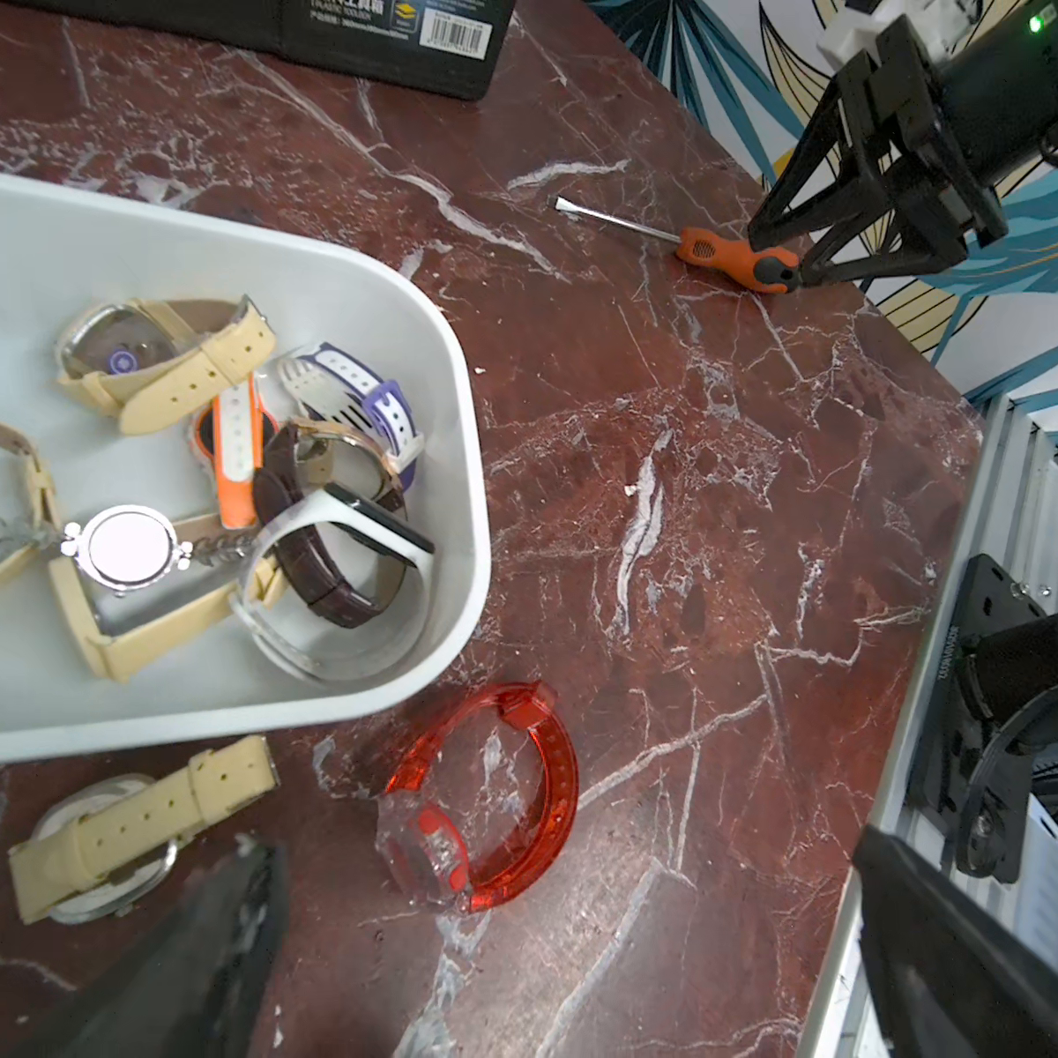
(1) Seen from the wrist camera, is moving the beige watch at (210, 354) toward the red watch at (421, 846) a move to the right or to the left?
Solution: Right
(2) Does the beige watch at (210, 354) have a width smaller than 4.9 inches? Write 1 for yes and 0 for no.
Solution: 1
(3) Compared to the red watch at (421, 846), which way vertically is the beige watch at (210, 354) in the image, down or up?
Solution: Up
